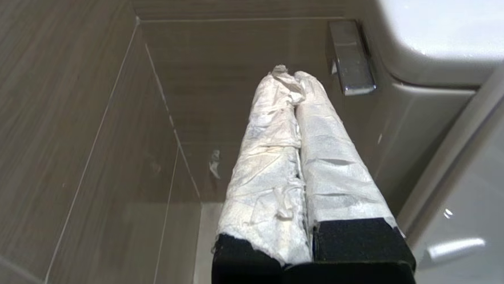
the chrome flush lever near x=351, y=58 grip opening (cm): 2.9
the chrome flush lever near x=351, y=58 depth value (cm): 31.5
